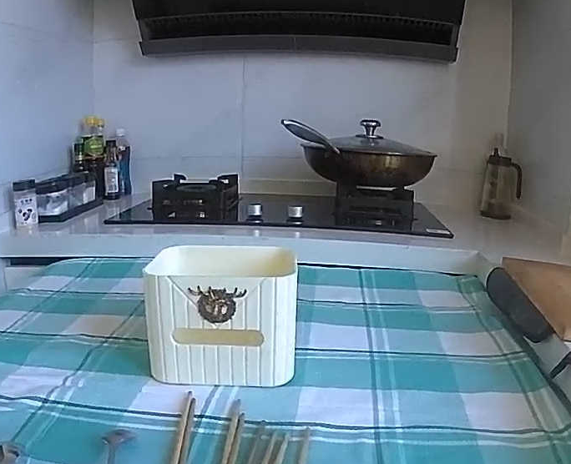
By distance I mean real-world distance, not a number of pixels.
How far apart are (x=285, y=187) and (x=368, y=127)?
0.388m

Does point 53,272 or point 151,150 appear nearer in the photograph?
point 53,272

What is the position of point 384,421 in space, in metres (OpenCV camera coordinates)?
(0.098, 0.182, 0.468)

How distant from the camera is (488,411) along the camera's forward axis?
1.574ft

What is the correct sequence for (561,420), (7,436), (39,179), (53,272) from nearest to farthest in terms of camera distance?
(7,436) → (561,420) → (53,272) → (39,179)

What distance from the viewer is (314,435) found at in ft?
1.456

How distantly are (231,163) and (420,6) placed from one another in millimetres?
705

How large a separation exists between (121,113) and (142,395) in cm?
119.8

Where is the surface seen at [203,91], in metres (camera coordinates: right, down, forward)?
(-0.239, -0.427, 1.484)

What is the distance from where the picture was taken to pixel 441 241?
3.230 feet

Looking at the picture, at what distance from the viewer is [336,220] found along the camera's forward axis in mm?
1121

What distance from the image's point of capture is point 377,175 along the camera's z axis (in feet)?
3.645

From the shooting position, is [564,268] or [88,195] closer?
[564,268]

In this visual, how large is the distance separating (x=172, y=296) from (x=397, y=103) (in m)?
1.122

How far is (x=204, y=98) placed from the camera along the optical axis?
1488 millimetres

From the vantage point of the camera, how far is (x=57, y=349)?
1.971ft

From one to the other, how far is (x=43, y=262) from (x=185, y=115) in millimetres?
661

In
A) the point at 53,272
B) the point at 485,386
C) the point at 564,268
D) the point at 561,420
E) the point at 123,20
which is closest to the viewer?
the point at 561,420

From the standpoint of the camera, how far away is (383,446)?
426 mm

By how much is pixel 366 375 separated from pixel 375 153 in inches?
24.61

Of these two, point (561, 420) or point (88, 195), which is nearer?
point (561, 420)

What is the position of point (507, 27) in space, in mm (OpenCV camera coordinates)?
(648, -644, 1356)

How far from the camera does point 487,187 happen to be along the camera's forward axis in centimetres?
134.8
